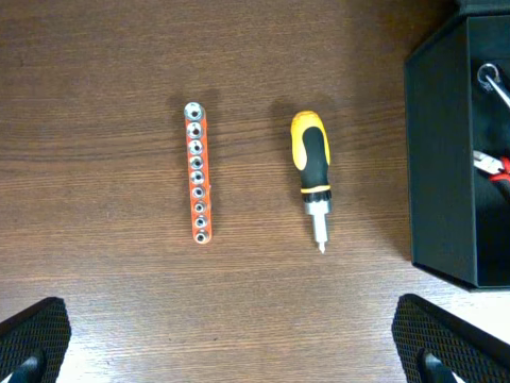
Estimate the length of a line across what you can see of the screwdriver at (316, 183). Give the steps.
True size ≈ 11.3 cm
Edge pixels: (304, 111), (326, 243)
Apparent size = √((326 - 304)² + (243 - 111)²) = 134 px
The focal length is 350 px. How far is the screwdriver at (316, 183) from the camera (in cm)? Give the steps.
Depth = focal length × true size / apparent size = 350 × 11.3 / 134 = 29.5 cm
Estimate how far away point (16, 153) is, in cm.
31.9
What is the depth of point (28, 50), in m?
0.32
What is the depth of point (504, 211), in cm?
29.6
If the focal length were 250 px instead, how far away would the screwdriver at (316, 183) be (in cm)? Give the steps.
Depth = focal length × true size / apparent size = 250 × 11.3 / 134 = 21.1 cm
